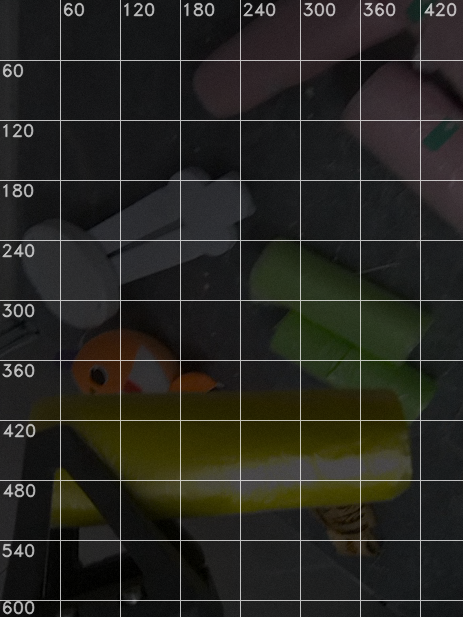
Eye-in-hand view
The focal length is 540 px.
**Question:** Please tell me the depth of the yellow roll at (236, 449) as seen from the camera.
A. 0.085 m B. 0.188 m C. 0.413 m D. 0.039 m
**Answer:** B.

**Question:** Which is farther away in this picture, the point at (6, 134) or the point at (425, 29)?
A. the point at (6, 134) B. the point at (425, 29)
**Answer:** A.

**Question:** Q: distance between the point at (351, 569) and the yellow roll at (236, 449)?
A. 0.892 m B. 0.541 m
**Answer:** B.

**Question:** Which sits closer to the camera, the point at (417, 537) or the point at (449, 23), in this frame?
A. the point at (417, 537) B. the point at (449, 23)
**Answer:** B.

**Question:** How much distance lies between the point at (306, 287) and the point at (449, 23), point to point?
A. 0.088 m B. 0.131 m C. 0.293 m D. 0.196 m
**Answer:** D.

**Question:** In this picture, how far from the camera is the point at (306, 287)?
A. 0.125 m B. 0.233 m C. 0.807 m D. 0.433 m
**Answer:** D.

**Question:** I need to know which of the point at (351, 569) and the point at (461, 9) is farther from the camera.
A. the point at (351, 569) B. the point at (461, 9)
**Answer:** A.

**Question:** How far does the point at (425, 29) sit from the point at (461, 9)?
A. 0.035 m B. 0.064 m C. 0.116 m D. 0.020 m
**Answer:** D.

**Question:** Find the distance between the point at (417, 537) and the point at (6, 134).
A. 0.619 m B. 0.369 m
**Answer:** A.

